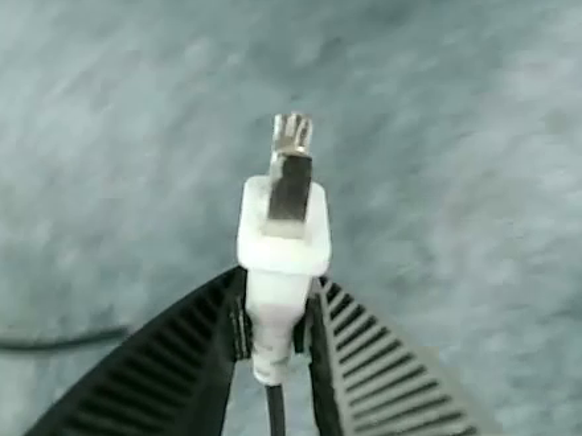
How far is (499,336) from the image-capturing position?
183 mm

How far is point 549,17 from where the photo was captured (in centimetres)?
14.6

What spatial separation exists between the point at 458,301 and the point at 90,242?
11.1cm

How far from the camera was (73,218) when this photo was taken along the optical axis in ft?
0.58

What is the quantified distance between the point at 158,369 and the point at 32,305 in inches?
4.37

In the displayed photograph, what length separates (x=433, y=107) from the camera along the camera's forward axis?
15.7cm

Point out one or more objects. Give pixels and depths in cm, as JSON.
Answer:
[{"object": "held plug", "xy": [285, 227], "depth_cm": 10.6}]

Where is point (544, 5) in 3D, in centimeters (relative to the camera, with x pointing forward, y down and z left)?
(14.5, -5.2, -6.2)

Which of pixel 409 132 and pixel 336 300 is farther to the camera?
pixel 409 132

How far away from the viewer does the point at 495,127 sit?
158 mm

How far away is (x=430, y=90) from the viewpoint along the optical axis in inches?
6.10

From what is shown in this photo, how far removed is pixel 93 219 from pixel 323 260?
0.10 metres

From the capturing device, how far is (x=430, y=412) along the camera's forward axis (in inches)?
3.37

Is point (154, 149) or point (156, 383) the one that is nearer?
point (156, 383)

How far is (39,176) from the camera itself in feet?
0.57

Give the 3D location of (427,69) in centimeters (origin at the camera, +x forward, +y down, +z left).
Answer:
(15.3, -3.8, -3.5)

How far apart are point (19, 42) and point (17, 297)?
0.08m

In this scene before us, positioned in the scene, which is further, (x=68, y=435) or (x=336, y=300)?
(x=336, y=300)
